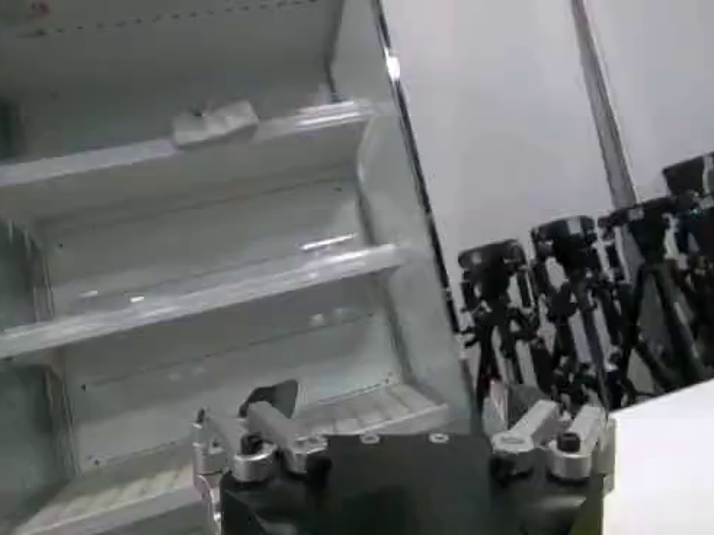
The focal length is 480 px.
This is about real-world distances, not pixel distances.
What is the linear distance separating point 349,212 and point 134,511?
923mm

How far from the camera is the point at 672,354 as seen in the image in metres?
1.368

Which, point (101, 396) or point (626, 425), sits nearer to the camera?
point (626, 425)

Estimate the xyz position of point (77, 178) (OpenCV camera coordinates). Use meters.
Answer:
(-0.577, -0.185, 1.000)

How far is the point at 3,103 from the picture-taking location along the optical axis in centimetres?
129.3

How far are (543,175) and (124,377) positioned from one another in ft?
5.140

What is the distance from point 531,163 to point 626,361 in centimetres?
80.5

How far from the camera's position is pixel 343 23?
4.033 feet

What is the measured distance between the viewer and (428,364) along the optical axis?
44.97 inches

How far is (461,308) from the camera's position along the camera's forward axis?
1.385 m

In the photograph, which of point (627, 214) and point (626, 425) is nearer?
point (626, 425)

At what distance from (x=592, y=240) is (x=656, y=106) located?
36.90 inches

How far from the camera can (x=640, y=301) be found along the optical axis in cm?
143.4

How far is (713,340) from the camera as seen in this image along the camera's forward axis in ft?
4.192

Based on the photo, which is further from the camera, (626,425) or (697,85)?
(697,85)

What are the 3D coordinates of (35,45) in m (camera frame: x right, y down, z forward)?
(-0.738, -0.509, 1.115)

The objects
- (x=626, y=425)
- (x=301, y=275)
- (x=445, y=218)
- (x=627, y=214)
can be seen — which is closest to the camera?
(x=626, y=425)

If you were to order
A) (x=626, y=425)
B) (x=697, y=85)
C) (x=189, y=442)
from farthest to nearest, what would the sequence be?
(x=697, y=85) → (x=189, y=442) → (x=626, y=425)

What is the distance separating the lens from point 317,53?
140.9 centimetres

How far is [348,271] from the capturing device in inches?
41.41

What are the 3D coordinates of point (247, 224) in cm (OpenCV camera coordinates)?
(-31.4, -12.3, 139.3)

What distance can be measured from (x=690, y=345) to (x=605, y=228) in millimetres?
444

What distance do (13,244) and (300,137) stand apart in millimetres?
791
